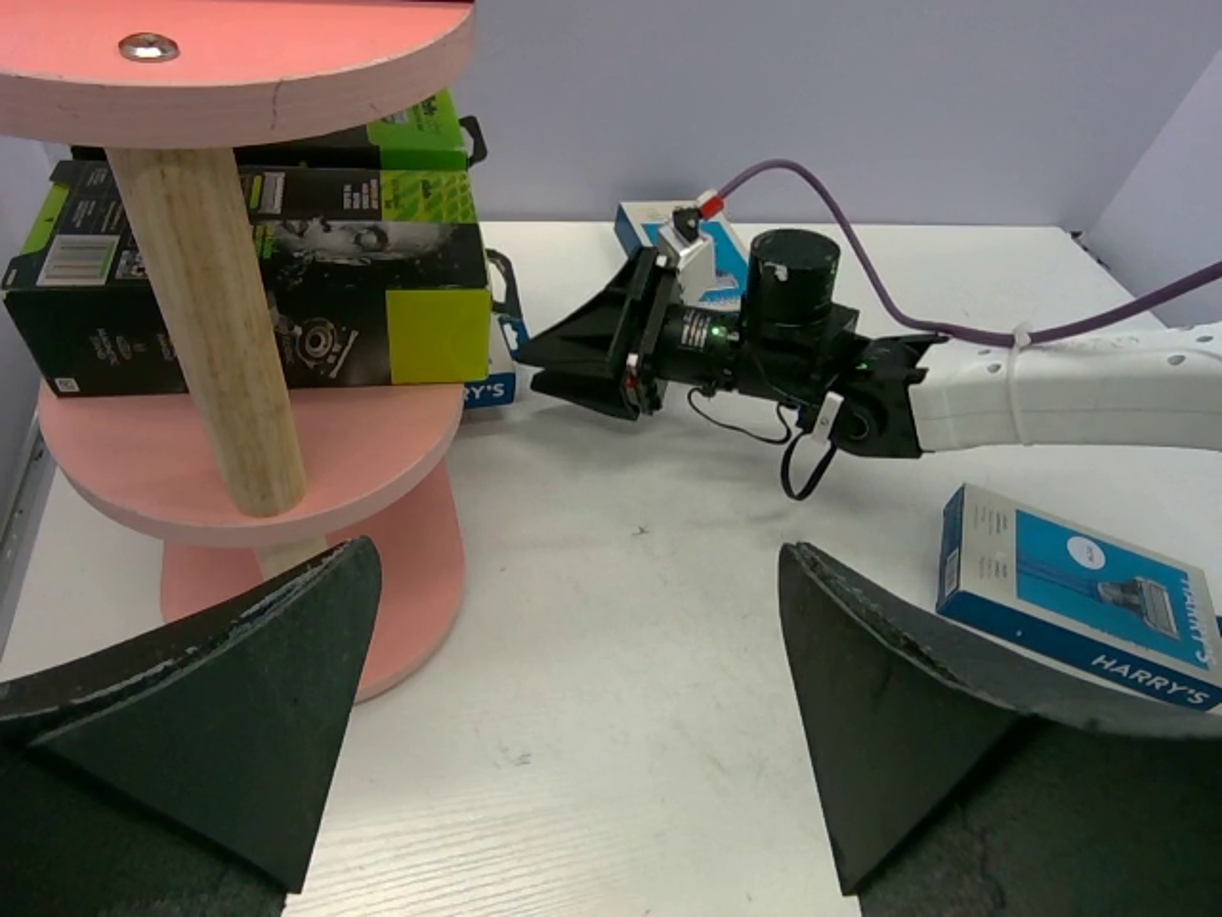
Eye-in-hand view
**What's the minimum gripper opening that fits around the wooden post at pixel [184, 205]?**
2.8 cm

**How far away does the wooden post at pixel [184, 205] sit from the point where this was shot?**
18.9 cm

